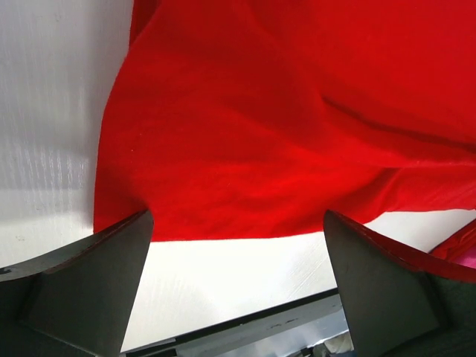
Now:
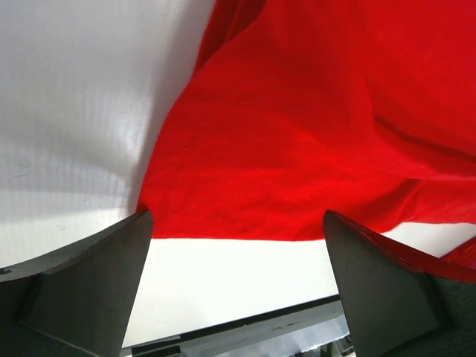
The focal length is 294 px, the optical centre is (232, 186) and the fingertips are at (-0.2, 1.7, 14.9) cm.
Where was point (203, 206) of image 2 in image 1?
[165, 207]
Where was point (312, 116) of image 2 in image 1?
[262, 107]
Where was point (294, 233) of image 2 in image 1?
[270, 229]
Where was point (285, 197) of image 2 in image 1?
[254, 194]
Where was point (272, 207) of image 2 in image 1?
[241, 204]
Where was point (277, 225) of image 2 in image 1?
[250, 223]
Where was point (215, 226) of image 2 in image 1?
[182, 228]
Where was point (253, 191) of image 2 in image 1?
[218, 189]
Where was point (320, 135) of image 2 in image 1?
[277, 127]
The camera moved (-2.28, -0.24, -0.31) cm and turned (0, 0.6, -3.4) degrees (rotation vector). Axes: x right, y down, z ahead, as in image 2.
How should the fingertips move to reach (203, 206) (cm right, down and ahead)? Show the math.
Match in image 1: (165, 207)
Lens distortion: small
With the camera's turn undone = (165, 207) rotated by (0, -0.6, 3.4) degrees = (161, 203)
Shift in x = 161 - 203 = -42 px
Pixels from centre = 161 - 232 = -71 px
Depth = (focal length · move right - pixels from centre · move ahead) / shift = (294 · (-2.28) - (-71) · (-0.31)) / (-42) = (-670.32 - 22.01) / (-42) = -692.33 / (-42) = 16.5 cm
Right of the camera = (x - centre x) · depth / focal length = (203 - 232) · 16.5 / 294 = -1.6 cm
Down from the camera = (y - centre y) · depth / focal length = (206 - 186) · 16.5 / 294 = 1.1 cm
Offset = (right, down, depth) - fingertips = (-1.6, 1.1, 16.5) - (-0.2, 1.7, 14.9) = (-1.4, -0.6, 1.6) cm
Would the fingertips close on that exact spot? maybe
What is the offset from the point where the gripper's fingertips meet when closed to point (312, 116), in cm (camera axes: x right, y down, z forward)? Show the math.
Match in image 1: (262, 107)
Lens distortion: small
With the camera's turn undone = (262, 107) rotated by (0, -0.6, 3.4) degrees = (264, 109)
Shift in x = 264 - 312 = -48 px
Pixels from centre = 264 - 232 = 32 px
Depth = (focal length · move right - pixels from centre · move ahead) / shift = (294 · (-2.28) - 32 · (-0.31)) / (-48) = (-670.32 - (-9.92)) / (-48) = -660.4 / (-48) = 13.8 cm
Right of the camera = (x - centre x) · depth / focal length = (312 - 232) · 13.8 / 294 = 3.8 cm
Down from the camera = (y - centre y) · depth / focal length = (116 - 186) · 13.8 / 294 = -3.3 cm
Offset = (right, down, depth) - fingertips = (3.8, -3.3, 13.8) - (-0.2, 1.7, 14.9) = (4.0, -5.0, -1.1) cm
Would the fingertips close on that exact spot? no
